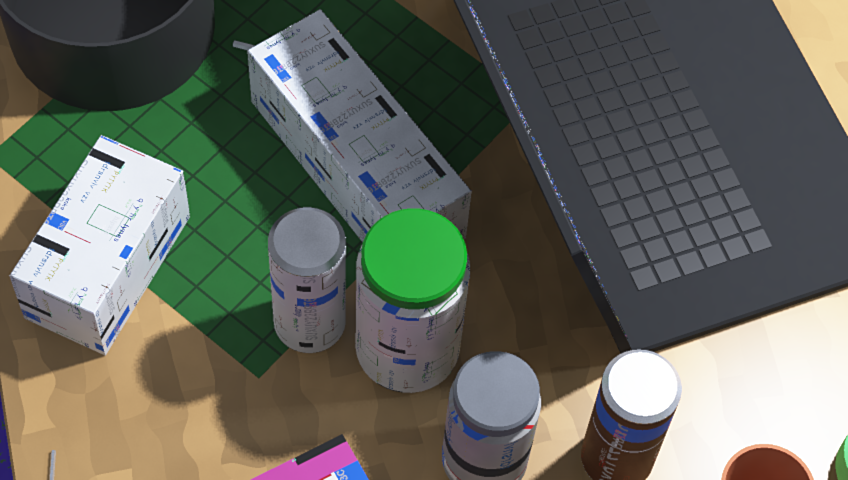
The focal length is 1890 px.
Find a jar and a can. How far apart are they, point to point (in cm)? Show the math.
Jar: pixel (491, 418), depth ~ 123.4 cm
Can: pixel (308, 279), depth ~ 127.8 cm
Difference across the image ~ 15.2 cm
Depth difference = 127.8 - 123.4 = 4.4 cm
Straight-line distance = sqrt(difference across the image**2 + depth difference**2) = sqrt(15.2**2 + 4.4**2) = 15.8 cm
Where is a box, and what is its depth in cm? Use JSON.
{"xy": [350, 128], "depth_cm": 139.4}
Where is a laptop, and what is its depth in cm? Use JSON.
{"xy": [674, 155], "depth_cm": 146.7}
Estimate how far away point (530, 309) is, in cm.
141.4
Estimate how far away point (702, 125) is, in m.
1.480
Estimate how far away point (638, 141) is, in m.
1.471
